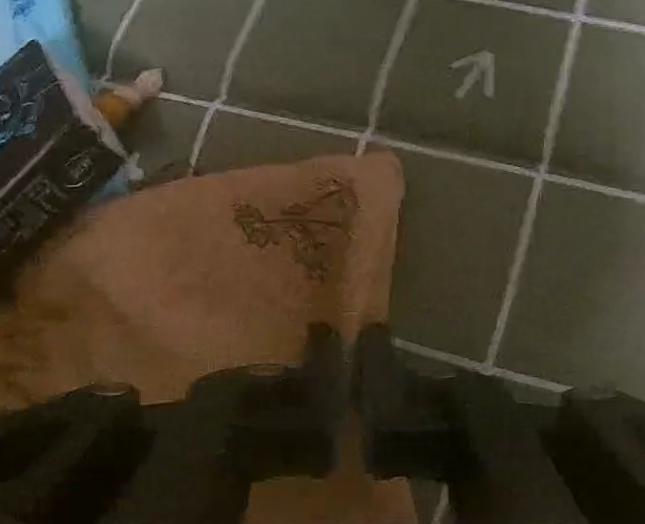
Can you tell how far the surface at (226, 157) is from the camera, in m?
about 0.203 m
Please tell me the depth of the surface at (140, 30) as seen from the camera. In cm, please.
about 22.7 cm
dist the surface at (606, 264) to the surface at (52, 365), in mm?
about 143 mm
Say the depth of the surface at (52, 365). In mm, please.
about 180 mm
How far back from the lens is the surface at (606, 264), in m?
about 0.163 m
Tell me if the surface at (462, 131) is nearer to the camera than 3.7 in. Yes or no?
no
